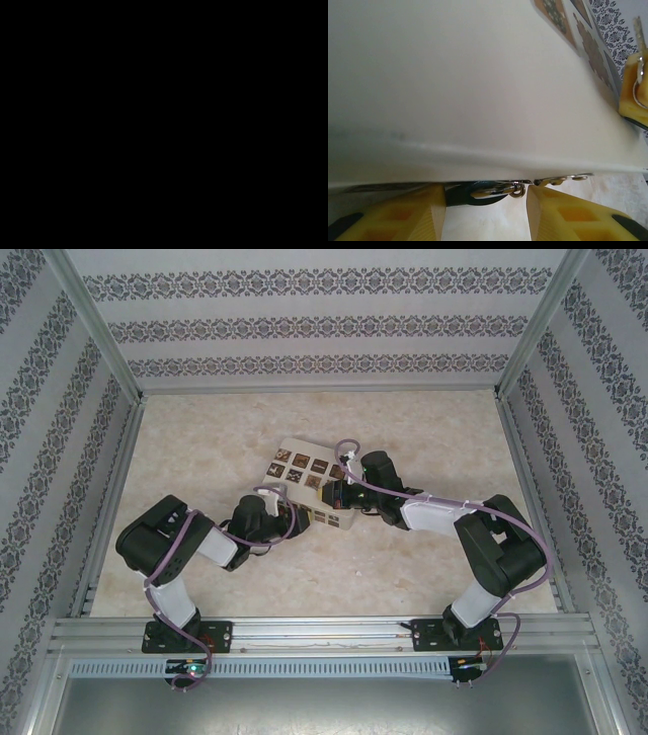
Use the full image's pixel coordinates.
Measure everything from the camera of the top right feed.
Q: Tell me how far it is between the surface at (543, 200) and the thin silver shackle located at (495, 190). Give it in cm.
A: 2.1 cm
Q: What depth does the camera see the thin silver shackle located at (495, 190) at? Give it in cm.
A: 8.4 cm
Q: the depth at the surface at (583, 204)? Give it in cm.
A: 7.1 cm
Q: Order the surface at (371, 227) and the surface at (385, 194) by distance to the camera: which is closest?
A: the surface at (371, 227)
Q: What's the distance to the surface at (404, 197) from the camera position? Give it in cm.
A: 7.4 cm
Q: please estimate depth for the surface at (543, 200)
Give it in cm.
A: 7.3 cm
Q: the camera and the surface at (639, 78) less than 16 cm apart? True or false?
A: true
